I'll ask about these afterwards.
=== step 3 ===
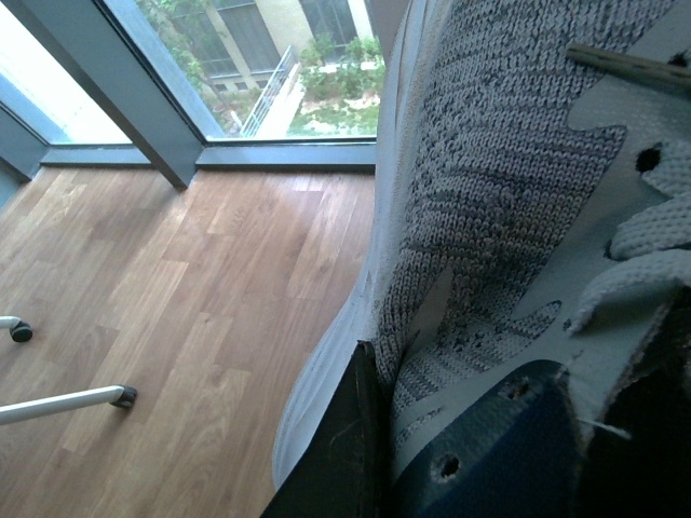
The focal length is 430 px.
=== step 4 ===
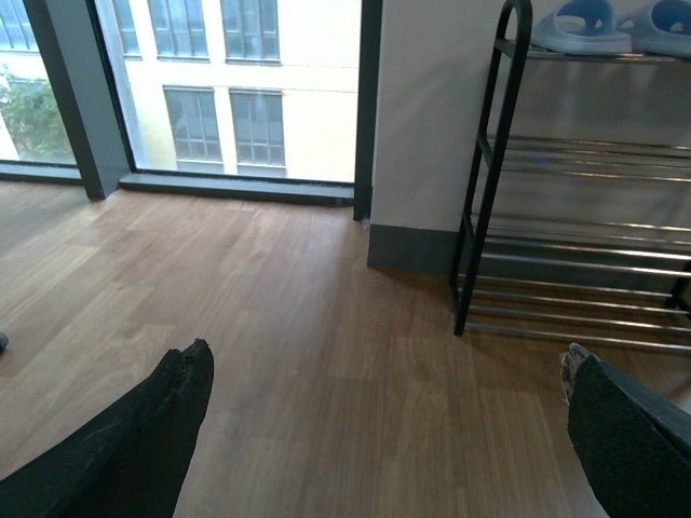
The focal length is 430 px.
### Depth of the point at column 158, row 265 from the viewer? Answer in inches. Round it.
43 inches.

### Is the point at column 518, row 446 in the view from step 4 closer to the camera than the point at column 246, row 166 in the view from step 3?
Yes.

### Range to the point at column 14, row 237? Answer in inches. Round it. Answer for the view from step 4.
47 inches.

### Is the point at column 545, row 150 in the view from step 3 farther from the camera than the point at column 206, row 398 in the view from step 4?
No.

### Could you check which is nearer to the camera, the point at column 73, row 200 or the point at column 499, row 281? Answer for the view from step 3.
The point at column 499, row 281.

